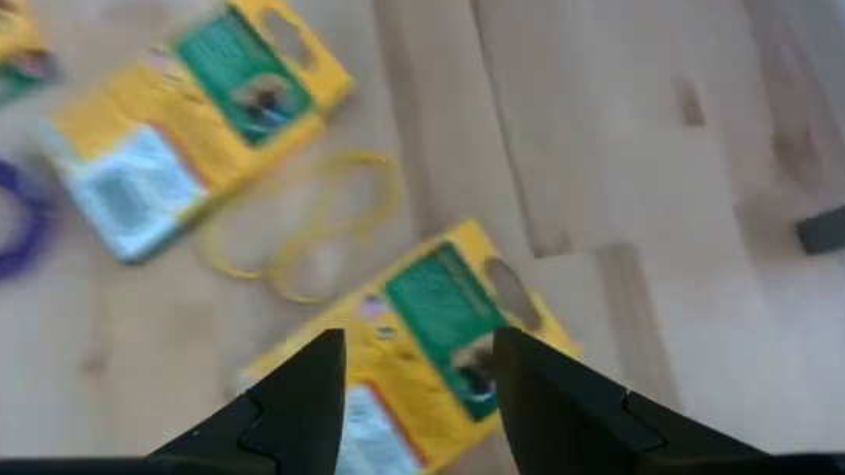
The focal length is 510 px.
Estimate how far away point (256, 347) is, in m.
0.197
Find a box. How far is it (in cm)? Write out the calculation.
Position in the image: (191, 121)
Edges: (77, 201), (313, 33)
Size in the image = √((313 - 77)² + (201 - 33)²) = 290 px
Actual size ≈ 11.6 cm
Depth = focal length · actual size / size in the image = 510 · 11.6 / 290 = 20.4 cm
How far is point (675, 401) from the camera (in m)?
0.193
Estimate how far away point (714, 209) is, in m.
0.207
